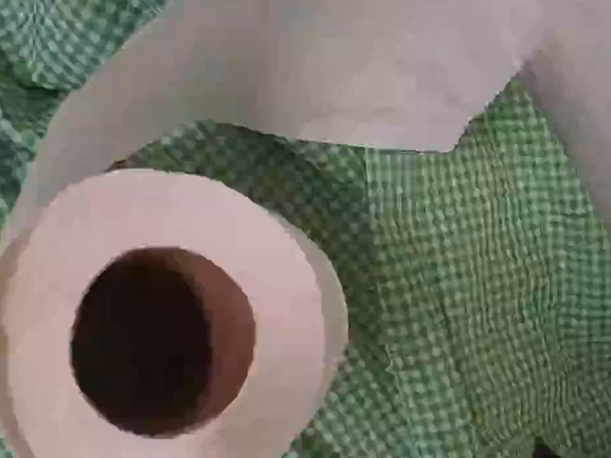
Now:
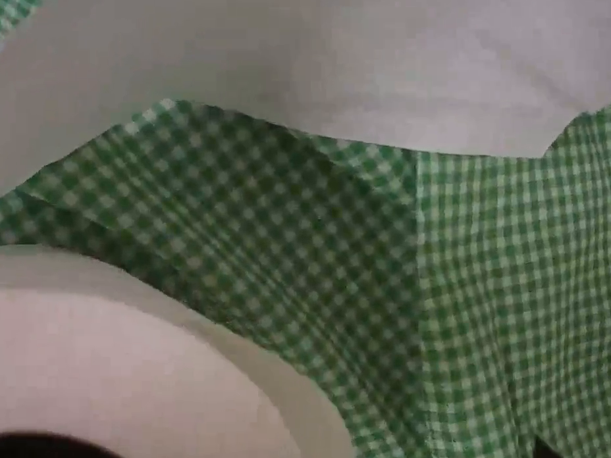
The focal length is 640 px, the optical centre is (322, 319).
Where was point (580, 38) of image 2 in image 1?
[462, 61]
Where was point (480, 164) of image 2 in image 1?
[409, 157]
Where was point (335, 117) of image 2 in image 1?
[309, 125]
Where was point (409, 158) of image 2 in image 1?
[359, 154]
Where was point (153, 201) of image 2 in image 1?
hidden
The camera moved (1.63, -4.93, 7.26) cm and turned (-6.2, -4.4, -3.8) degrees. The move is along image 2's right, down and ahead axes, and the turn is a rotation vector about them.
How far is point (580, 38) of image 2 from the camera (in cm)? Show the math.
Same point in image 1: (462, 61)
Lens distortion: too large to triangulate
Depth by eye ≈ 13.5 cm
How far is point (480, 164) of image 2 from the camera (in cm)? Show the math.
Same point in image 1: (409, 157)
Lens distortion: small
With the camera's turn undone = (409, 157) rotated by (6.2, 4.4, 3.8) degrees = (477, 86)
Parallax in y = 86 - 164 = -78 px
Pixels from centre = 86 - 319 = -233 px
Depth = (focal length × move down - pixels from centre × move ahead) / parallax = (640 × (-4.93) - (-233) × 7.26) / (-78) = (-3155.2 - (-1691.58)) / (-78) = -1463.62 / (-78) = 18.8 cm
